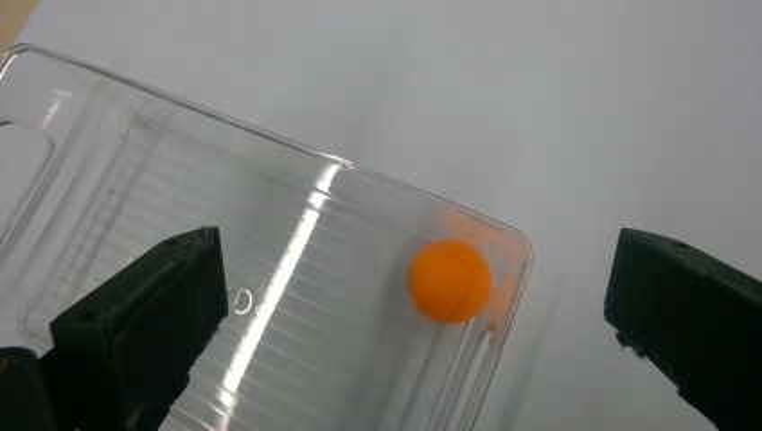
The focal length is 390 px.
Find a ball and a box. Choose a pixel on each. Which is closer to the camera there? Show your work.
Ball: pixel (450, 279), depth: about 17.6 cm
Box: pixel (178, 216), depth: about 24.4 cm
Comparison: 17.6 < 24.4
Closer to the camera: ball
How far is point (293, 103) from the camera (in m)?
0.252
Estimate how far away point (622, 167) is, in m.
0.218
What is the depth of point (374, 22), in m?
0.255
